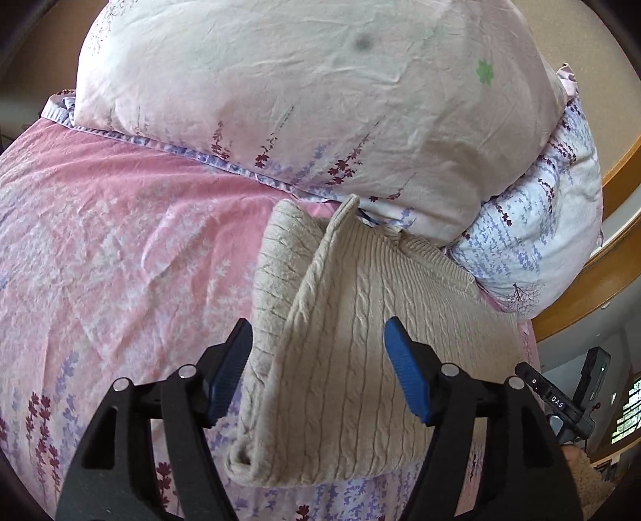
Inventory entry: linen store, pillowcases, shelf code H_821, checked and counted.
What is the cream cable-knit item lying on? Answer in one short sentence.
It is lying on a pink flowered bed cover.
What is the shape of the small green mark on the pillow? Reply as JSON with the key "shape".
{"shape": "clover"}
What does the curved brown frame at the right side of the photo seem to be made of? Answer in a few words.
Polished wood, it seems.
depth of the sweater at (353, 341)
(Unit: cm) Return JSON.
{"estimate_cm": 16.3}
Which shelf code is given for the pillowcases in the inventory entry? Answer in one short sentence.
The shelf code for the pillowcases is H_821.
